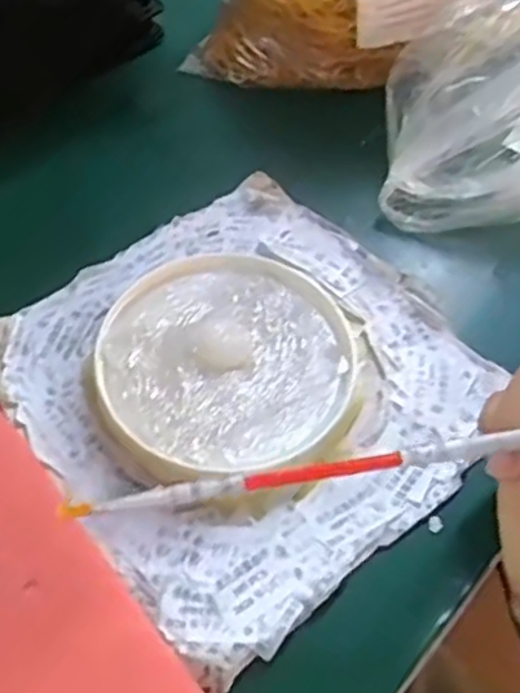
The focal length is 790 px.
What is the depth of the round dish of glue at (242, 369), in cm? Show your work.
Endpoints: (90, 369), (361, 369)
True size: about 12.8 cm
Size in the image = 361 - 90 = 271 px
Distance = focal length * true size / size in the image = 790 * 12.8 / 271 = 37.3 cm
